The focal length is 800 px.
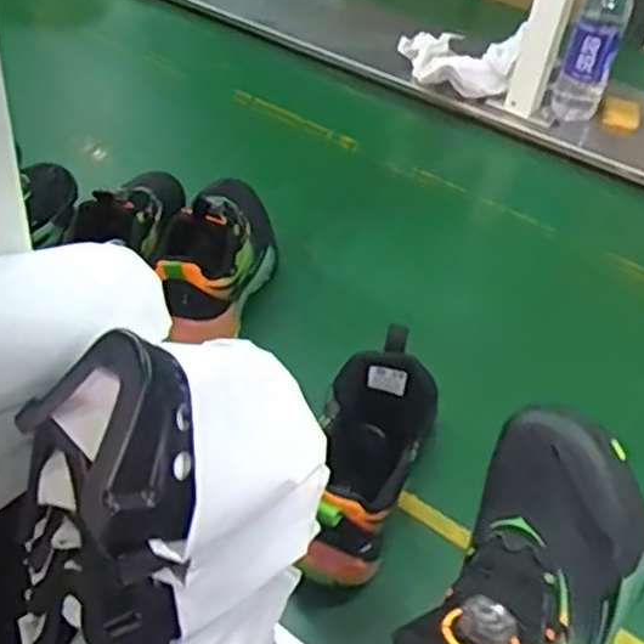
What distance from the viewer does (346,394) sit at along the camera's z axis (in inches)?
23.60

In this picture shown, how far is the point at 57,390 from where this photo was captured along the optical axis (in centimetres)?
31.9

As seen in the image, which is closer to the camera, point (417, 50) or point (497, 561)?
point (497, 561)

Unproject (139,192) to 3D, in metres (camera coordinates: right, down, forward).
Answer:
(-0.185, -0.131, 0.797)

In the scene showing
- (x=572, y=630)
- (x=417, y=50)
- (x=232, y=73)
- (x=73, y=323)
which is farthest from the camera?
(x=232, y=73)

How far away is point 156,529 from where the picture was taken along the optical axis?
0.324 meters

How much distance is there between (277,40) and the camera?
1.258m

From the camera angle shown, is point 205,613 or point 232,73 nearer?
point 205,613

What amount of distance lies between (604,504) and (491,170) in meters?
0.828

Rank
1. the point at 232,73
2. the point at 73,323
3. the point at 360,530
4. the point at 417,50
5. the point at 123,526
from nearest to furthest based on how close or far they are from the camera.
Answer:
the point at 123,526
the point at 73,323
the point at 360,530
the point at 417,50
the point at 232,73

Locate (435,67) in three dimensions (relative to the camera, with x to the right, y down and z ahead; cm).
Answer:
(16.2, -36.4, 115.3)

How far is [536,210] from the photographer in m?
1.206

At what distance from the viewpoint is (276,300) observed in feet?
2.789

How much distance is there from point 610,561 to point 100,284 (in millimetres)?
321

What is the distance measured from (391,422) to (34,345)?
12.89 inches

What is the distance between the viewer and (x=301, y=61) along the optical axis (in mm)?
1314

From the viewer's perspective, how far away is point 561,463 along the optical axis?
47.0 cm

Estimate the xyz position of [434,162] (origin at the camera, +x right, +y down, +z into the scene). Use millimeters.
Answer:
(171, -245, 1236)

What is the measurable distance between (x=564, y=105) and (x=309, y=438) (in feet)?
3.023

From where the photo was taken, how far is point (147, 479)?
31.5cm

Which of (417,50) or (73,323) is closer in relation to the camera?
(73,323)

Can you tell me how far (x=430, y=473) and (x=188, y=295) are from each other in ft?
1.525

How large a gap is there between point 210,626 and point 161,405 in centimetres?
12.9
